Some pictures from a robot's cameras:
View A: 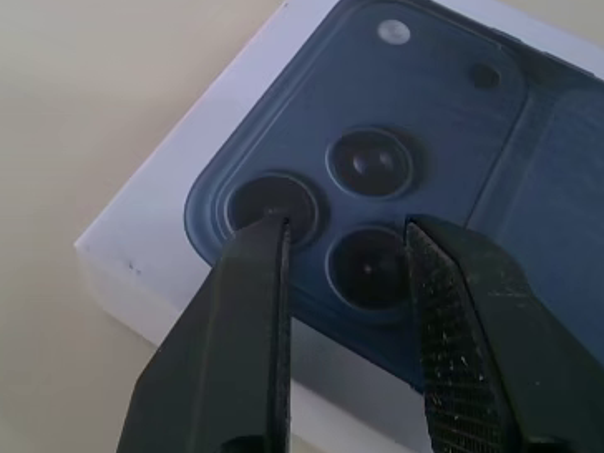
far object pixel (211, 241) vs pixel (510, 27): Pixel (510, 27).
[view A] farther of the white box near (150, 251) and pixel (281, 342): The white box near (150, 251).
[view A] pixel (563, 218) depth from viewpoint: 11.6 cm.
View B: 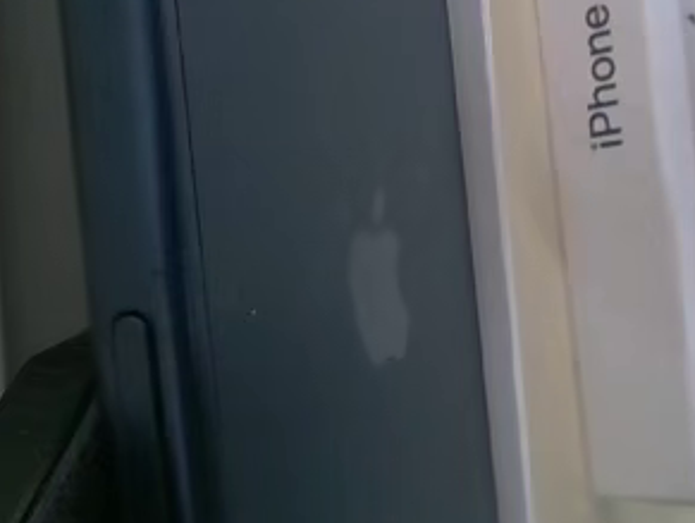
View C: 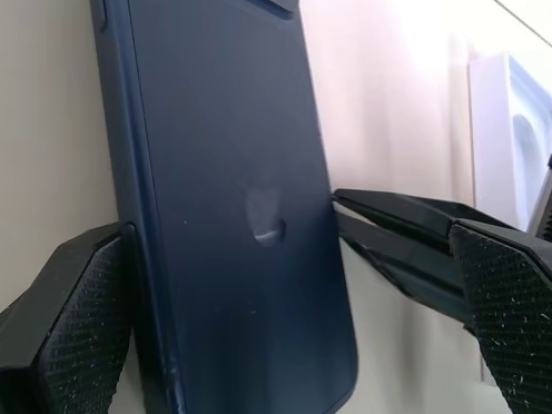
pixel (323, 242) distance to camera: 13.4 cm.
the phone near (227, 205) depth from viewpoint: 10.2 cm.
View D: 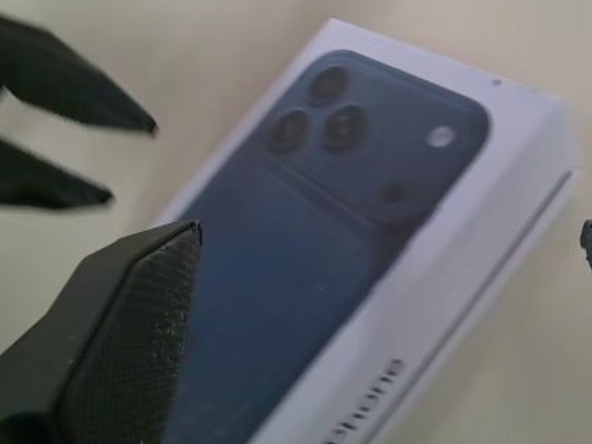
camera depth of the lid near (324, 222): 16.0 cm.
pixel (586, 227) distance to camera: 10.1 cm.
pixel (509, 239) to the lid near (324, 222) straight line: 5.2 cm.
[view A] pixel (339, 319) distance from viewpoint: 10.7 cm.
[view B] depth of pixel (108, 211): 7.5 cm.
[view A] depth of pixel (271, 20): 13.4 cm.
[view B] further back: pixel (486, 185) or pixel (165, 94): Pixel (486, 185).
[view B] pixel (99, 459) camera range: 7.3 cm.
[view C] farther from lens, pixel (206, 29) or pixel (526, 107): Pixel (526, 107).
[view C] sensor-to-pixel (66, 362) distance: 6.2 cm.
